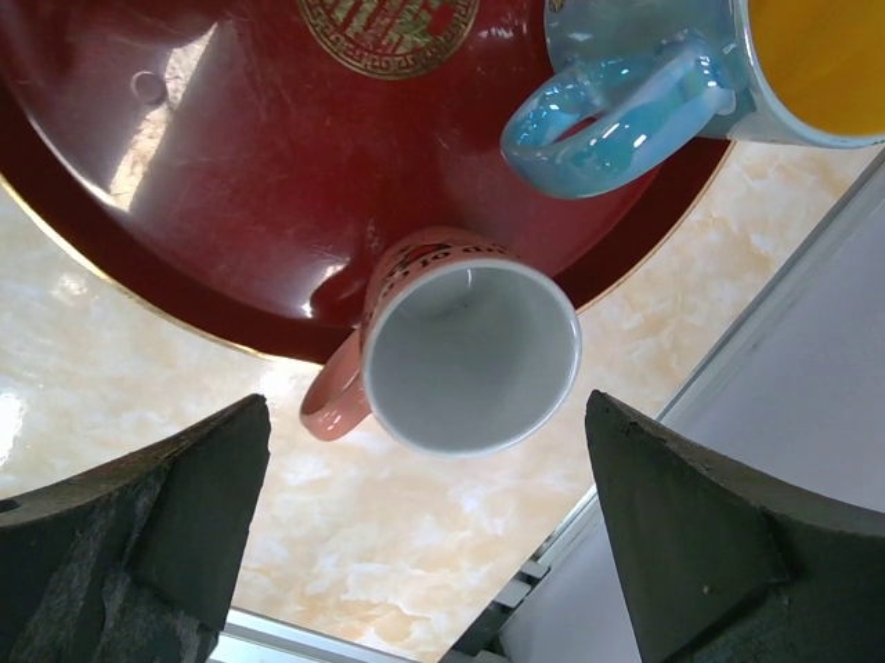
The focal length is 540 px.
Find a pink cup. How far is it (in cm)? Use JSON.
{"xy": [462, 355], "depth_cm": 21.2}
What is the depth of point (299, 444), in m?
0.272
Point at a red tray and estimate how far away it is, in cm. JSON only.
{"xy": [238, 180], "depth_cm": 21.3}
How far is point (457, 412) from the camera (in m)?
0.188
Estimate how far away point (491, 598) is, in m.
0.342
